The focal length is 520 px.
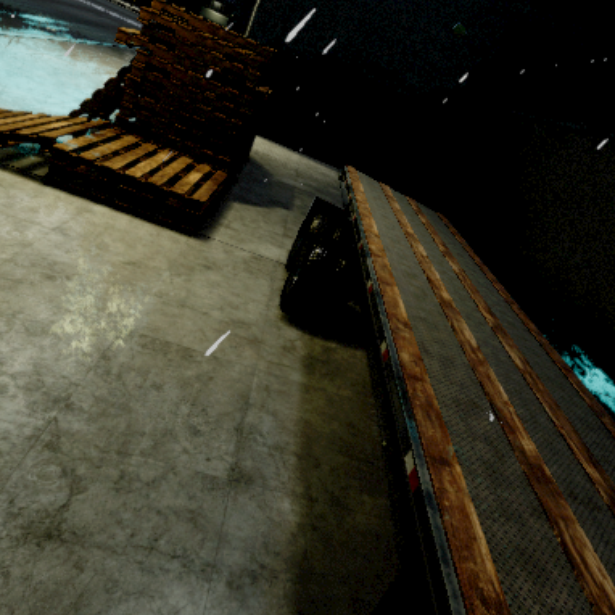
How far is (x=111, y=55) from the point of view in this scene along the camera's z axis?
1931 cm

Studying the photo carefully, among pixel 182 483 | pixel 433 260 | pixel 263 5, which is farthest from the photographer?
pixel 263 5

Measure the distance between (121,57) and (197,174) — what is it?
1510 cm

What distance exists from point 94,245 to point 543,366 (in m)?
4.91

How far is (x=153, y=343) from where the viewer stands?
496 centimetres

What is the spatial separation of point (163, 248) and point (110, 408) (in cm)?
300

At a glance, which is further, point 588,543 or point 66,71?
point 66,71

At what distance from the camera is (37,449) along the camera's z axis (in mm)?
3613

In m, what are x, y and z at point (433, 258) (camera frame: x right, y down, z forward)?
(1.48, -0.58, 5.83)

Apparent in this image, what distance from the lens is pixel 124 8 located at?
55.1 metres

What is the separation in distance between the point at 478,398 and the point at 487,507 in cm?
98

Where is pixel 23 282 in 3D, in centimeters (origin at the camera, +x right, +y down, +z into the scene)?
(-252, -27, 507)

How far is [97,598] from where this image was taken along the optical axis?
2.99m

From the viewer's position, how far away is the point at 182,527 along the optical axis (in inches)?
137

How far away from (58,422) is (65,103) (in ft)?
30.2

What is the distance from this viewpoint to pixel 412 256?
17.8ft

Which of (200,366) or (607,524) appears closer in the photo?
(607,524)

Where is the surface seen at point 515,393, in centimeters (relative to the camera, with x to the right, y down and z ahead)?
(144, 58, 350)

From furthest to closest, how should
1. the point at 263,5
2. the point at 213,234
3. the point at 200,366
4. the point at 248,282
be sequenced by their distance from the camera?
1. the point at 263,5
2. the point at 213,234
3. the point at 248,282
4. the point at 200,366

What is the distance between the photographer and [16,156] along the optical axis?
295 inches

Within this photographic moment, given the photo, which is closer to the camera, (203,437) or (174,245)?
(203,437)

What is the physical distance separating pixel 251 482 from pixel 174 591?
3.05 feet

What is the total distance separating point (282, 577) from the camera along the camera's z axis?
341 cm
